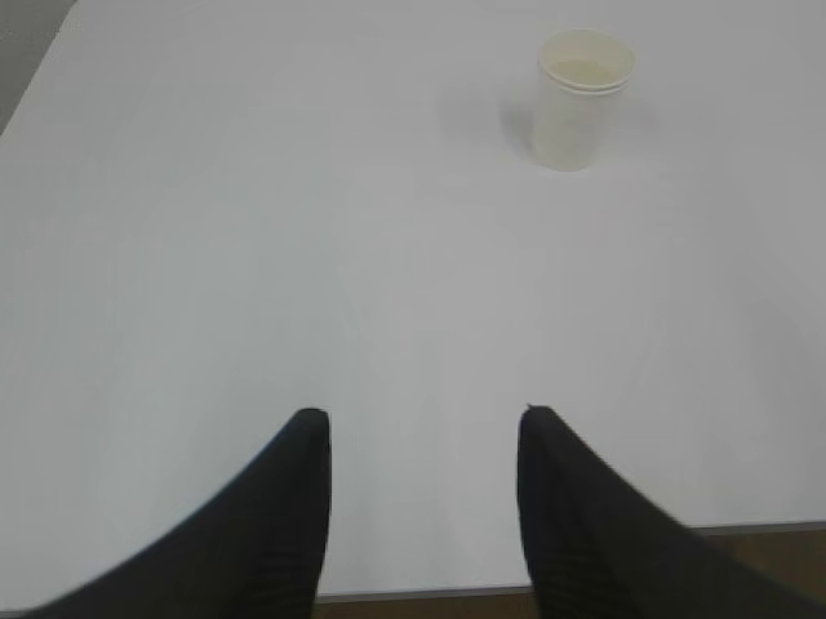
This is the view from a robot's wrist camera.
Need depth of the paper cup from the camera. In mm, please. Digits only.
485
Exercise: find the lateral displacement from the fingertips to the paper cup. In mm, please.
127 to the right
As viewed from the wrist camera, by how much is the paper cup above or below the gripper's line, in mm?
55 up
